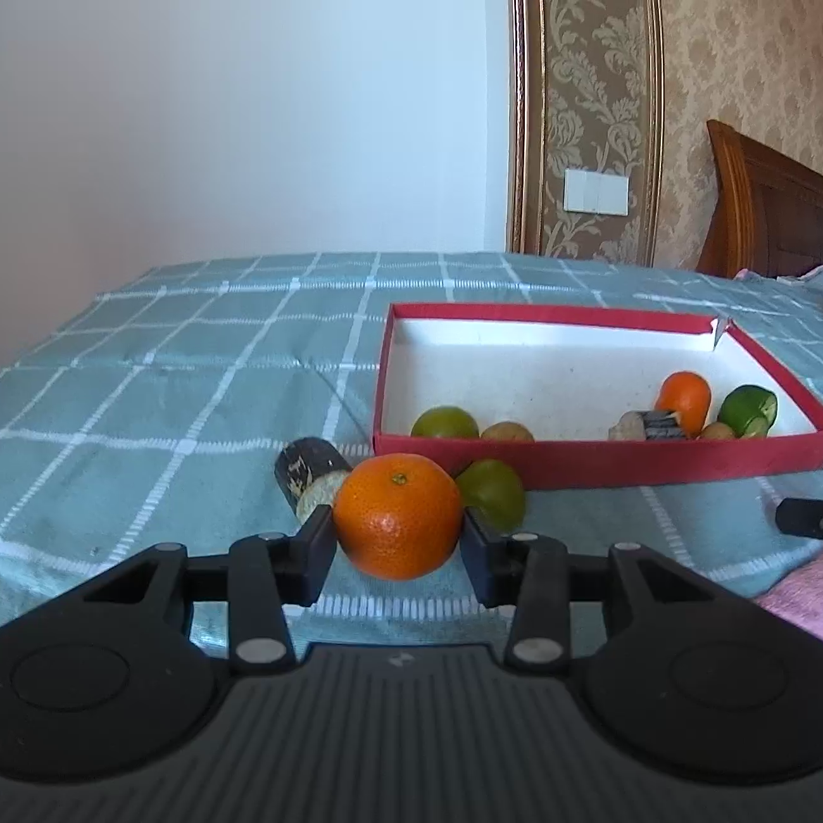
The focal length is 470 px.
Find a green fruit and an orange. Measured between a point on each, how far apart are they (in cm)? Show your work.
Green fruit: pixel (492, 487), depth ~ 18.5 cm
Orange: pixel (397, 509), depth ~ 12.6 cm
Difference in the image plane ~ 3.8 cm
Depth difference = 18.5 - 12.6 = 5.9 cm
Straight-line distance = sqrt(difference in the image plane**2 + depth difference**2) = sqrt(3.8**2 + 5.9**2) = 7.0 cm
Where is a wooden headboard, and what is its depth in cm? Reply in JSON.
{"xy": [780, 218], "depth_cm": 91.7}
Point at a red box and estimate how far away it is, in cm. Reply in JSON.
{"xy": [558, 370], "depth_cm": 32.8}
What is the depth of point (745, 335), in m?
0.32
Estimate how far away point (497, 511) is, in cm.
17.9
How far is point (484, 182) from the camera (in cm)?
85.9
